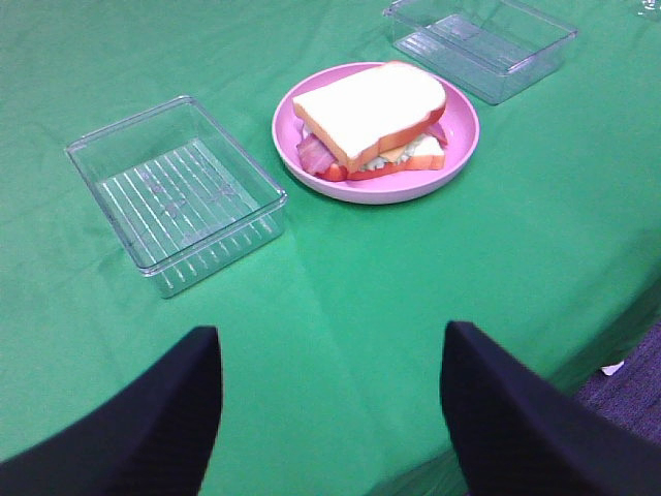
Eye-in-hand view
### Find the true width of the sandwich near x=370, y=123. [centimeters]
I'd say 14.3 cm.

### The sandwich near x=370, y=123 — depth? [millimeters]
Around 483 mm.

